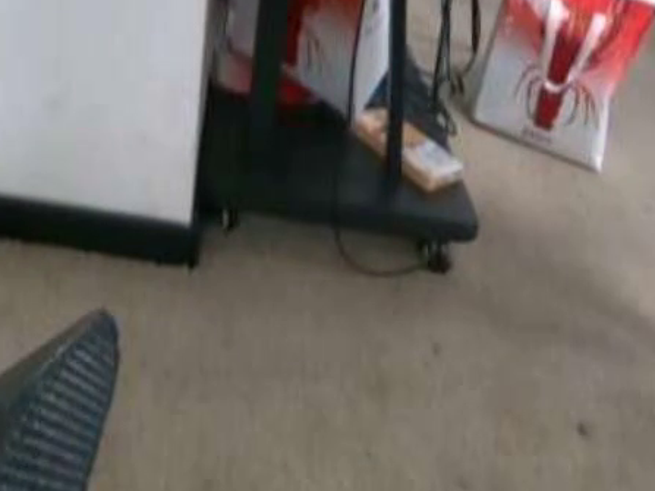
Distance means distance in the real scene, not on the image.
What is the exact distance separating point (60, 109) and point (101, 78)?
0.189 feet

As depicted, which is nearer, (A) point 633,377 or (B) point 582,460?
(B) point 582,460

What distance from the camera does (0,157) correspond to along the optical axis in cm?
85.8

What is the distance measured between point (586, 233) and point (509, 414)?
1.600ft

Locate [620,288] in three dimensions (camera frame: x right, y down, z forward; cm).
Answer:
(48.2, 5.4, 113.8)

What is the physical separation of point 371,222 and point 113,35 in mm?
392

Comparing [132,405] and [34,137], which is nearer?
[132,405]

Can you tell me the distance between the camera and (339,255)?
1031mm

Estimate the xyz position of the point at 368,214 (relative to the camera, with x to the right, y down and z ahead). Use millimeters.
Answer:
(60, -30, 999)

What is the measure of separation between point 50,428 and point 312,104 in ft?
3.584

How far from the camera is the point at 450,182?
1.086 metres

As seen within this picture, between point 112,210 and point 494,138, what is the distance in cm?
85.0

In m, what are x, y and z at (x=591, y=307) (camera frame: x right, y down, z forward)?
(0.409, 0.073, 1.075)

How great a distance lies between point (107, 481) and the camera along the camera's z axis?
0.673 metres

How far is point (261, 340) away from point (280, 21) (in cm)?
31.8

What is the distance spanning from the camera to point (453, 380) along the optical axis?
885mm

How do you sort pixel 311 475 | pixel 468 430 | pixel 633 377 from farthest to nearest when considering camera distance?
pixel 633 377, pixel 468 430, pixel 311 475

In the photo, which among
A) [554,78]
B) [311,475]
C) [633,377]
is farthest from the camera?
[554,78]

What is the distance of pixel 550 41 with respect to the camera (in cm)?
137.6

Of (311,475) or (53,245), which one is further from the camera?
(53,245)

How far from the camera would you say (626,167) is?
1.520 m

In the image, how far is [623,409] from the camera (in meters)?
0.915

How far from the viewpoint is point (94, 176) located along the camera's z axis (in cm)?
88.1
